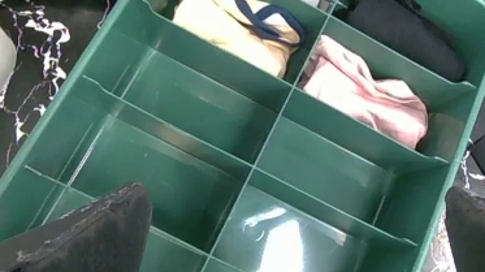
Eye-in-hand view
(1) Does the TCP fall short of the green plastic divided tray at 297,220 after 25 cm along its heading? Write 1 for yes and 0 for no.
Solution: 0
